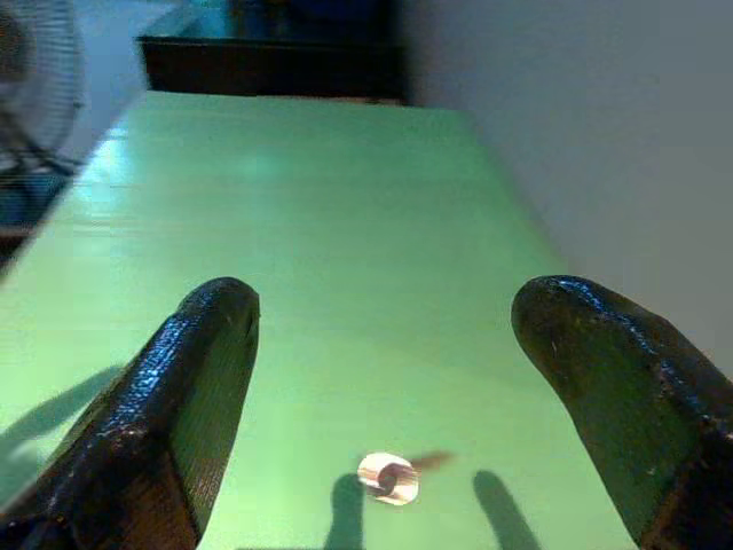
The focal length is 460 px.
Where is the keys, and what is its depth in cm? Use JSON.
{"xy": [387, 476], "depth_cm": 24.2}
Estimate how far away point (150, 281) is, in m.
0.363
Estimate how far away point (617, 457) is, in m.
0.076
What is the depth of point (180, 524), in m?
0.065
